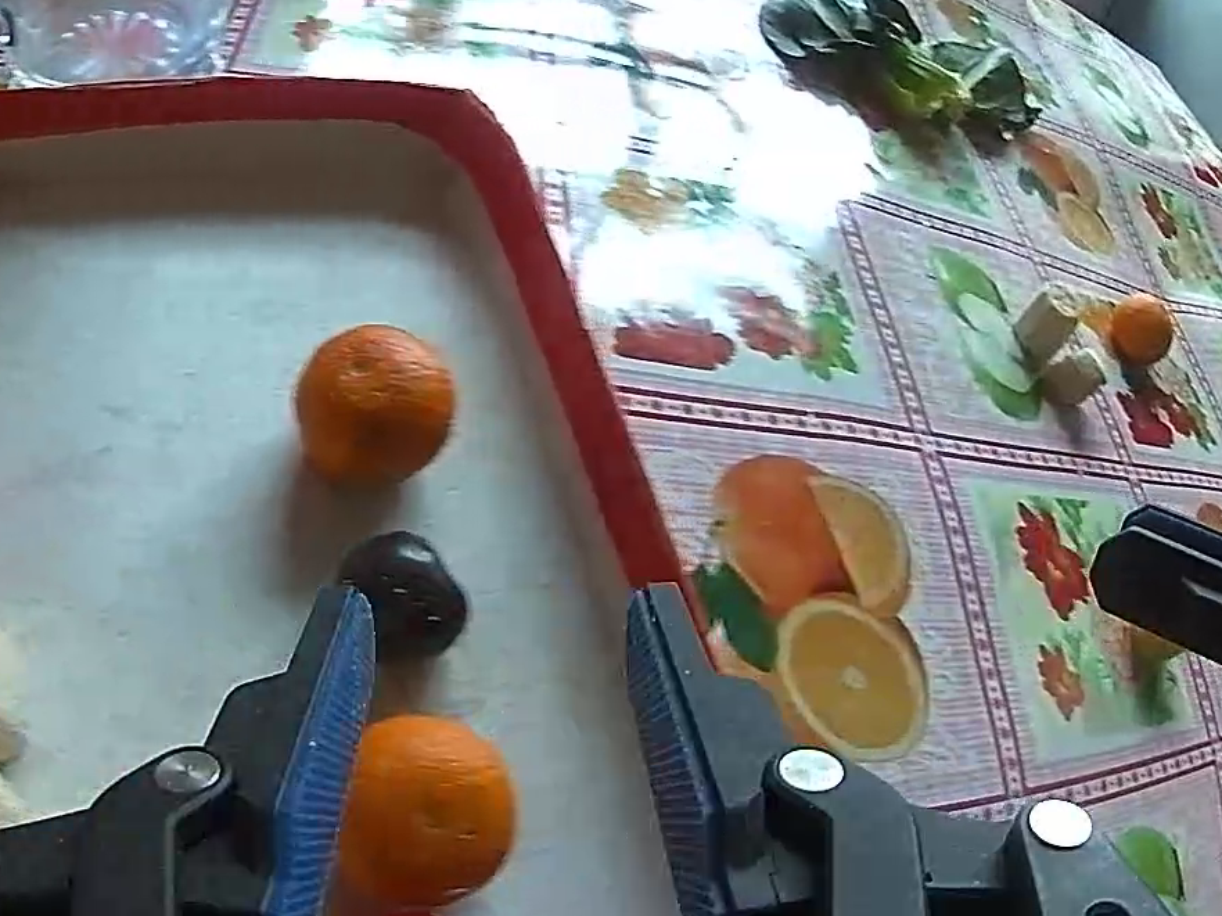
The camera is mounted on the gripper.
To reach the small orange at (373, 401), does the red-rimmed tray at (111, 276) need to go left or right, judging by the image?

right

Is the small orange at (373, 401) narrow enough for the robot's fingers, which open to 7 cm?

yes

